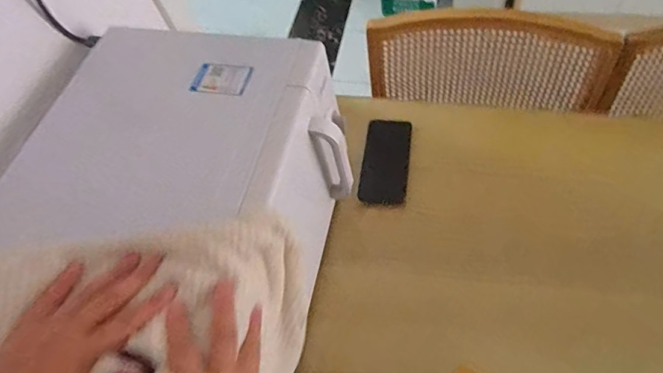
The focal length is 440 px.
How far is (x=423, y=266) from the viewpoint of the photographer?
706mm

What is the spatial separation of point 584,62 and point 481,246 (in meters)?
0.454

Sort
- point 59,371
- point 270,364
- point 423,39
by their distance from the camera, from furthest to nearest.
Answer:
point 423,39 → point 270,364 → point 59,371

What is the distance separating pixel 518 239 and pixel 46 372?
23.16 inches

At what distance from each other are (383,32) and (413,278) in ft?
1.619

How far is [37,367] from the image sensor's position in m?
0.357

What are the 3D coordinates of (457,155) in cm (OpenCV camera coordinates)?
(21.9, -5.3, 73.7)

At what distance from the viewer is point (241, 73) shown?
1.789 feet

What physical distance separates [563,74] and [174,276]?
821 mm

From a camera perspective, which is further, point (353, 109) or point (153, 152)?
point (353, 109)

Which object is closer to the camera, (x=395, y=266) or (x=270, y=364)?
(x=270, y=364)

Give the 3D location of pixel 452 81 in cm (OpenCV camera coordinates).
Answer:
(27.3, -23.6, 95.6)

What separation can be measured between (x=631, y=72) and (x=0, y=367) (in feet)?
3.319

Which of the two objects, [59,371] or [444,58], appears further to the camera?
[444,58]

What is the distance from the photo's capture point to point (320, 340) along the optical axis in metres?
0.716

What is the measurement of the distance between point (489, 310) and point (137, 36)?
630 mm

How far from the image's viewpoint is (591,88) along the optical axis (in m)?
0.856

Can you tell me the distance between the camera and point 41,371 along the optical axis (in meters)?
0.356

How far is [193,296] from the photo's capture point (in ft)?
1.287

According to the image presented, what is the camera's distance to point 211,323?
1.256ft

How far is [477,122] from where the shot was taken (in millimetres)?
755

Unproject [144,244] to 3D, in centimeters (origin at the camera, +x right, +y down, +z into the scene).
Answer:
(-16.3, 5.1, 42.4)

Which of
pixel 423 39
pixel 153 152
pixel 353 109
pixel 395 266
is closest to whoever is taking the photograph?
pixel 153 152
